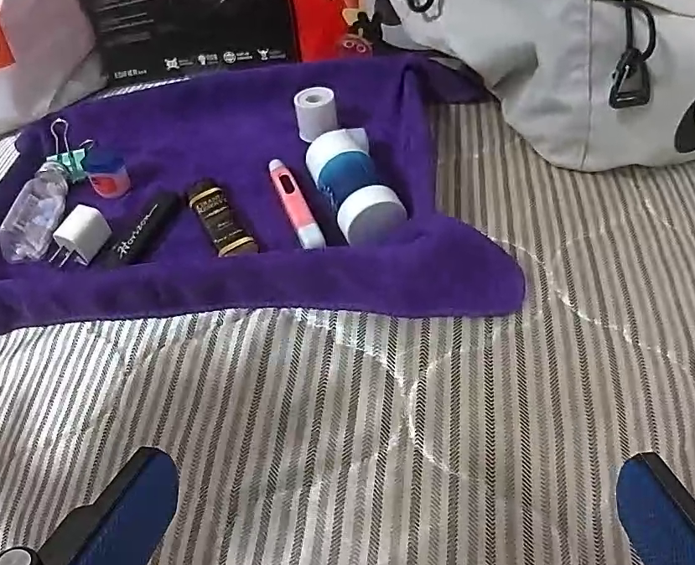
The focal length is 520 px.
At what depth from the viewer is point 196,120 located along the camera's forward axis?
1.299 ft

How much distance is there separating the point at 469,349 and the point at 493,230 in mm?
86

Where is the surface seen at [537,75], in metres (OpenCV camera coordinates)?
(0.117, -0.133, 0.292)

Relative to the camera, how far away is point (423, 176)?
28.0cm

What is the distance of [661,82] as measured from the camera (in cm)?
25.4

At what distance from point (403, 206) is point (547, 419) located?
0.13m

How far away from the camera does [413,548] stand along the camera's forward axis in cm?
18.9

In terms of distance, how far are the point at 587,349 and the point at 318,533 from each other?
6.15 inches

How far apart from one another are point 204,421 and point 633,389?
210 millimetres

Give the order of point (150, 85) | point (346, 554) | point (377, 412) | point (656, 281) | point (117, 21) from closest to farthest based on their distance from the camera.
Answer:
1. point (346, 554)
2. point (377, 412)
3. point (656, 281)
4. point (117, 21)
5. point (150, 85)

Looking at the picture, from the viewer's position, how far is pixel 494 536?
187 mm

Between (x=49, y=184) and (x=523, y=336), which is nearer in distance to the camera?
(x=523, y=336)

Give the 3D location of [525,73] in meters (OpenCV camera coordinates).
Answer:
(0.114, -0.139, 0.305)

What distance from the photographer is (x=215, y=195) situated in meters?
0.32

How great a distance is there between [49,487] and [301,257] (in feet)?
0.59

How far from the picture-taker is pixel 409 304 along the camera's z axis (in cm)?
25.4

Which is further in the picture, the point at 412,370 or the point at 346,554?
the point at 412,370

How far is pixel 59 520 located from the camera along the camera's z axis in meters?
0.21

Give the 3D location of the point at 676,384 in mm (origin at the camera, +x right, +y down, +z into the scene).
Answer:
(164, 50, 217)

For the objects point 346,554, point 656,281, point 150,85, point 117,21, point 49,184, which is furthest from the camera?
point 150,85

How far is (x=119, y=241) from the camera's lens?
306mm

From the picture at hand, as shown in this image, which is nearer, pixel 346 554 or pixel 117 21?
pixel 346 554

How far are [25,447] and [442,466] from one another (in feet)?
0.74
